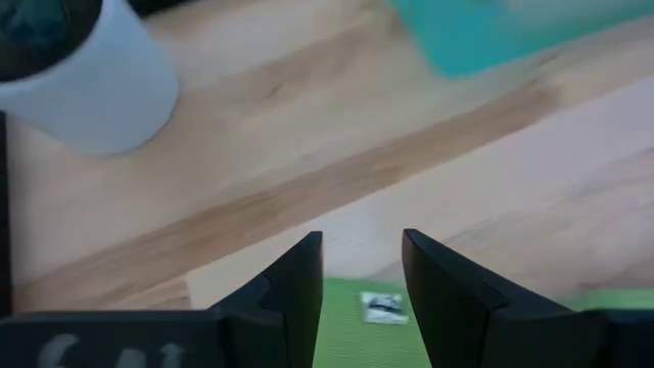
point-to-point distance the green towel at x=352, y=314–the small white label at x=380, y=305 - 0.016 metres
less depth (the basket at x=511, y=37 vs the green towel at x=352, y=314) - the green towel
longest extent of the small white label at x=380, y=305 - 0.021 metres
distance camera to the white pot at x=97, y=87 - 0.178 metres
grip width for the small white label at x=380, y=305 - 0.015 metres
